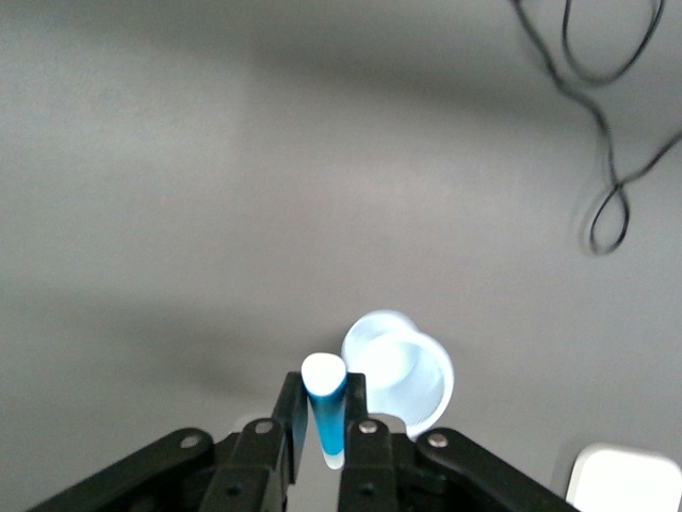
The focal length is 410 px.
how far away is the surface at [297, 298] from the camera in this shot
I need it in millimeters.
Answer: The depth is 429 millimeters.
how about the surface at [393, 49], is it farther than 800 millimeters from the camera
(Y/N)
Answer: N
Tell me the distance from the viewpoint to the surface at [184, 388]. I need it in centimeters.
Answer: Approximately 43.3 centimeters.
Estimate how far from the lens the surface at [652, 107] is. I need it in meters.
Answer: Approximately 0.425 meters.
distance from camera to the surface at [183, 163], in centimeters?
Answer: Approximately 41.1 centimeters.
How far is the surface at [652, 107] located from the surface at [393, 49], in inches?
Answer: Roughly 10.9 inches.
